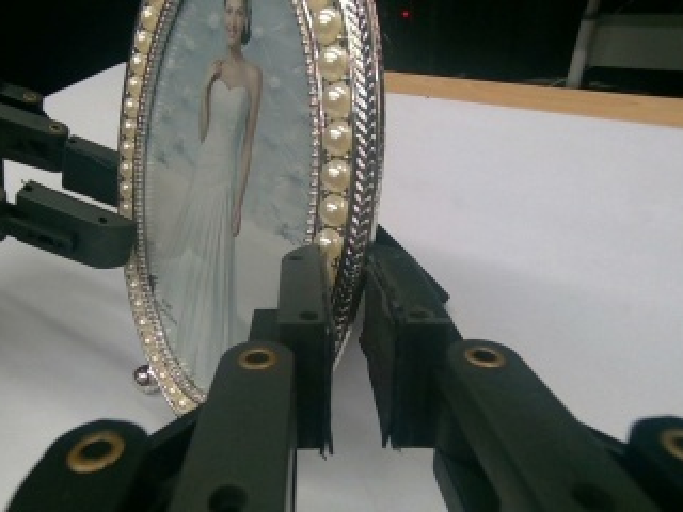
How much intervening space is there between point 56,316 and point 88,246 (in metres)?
0.095

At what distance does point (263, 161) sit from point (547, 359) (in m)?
0.147

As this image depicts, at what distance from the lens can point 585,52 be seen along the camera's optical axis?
1.485m

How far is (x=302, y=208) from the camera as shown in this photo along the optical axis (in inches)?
4.21

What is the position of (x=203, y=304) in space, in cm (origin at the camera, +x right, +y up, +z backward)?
(-4.5, -1.6, -14.9)

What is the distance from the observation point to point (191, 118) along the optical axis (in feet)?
0.475

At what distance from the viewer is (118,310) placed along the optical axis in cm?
23.3

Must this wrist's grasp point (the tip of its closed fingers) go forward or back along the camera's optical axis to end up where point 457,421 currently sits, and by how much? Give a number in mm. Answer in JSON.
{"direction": "back", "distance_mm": 44}

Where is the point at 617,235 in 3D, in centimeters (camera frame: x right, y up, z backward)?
(14.4, 1.1, -25.5)

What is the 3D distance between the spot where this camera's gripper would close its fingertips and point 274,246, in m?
0.021

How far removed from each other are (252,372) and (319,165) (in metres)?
0.051

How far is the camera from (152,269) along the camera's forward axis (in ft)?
0.555

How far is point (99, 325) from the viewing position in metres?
0.225

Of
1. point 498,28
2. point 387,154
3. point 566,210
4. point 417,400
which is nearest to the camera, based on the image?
point 417,400

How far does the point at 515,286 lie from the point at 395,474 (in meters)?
0.111

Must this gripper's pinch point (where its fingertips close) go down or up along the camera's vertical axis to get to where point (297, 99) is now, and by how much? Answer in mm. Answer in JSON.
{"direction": "up", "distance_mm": 42}

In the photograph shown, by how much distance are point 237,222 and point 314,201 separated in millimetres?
39

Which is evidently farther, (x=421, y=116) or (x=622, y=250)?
(x=421, y=116)

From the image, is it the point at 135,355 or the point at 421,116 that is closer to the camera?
the point at 135,355

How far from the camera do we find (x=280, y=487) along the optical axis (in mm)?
47

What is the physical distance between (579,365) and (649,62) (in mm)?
1670

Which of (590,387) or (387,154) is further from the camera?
(387,154)

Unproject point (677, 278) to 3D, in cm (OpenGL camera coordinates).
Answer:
(15.7, -1.0, -22.9)

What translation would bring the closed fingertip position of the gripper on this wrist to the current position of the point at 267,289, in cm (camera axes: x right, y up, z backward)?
(-2.0, -0.2, -1.2)

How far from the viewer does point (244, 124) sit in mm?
125

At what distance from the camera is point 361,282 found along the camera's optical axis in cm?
9.9

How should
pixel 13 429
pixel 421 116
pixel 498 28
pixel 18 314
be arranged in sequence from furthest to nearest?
pixel 498 28
pixel 421 116
pixel 18 314
pixel 13 429
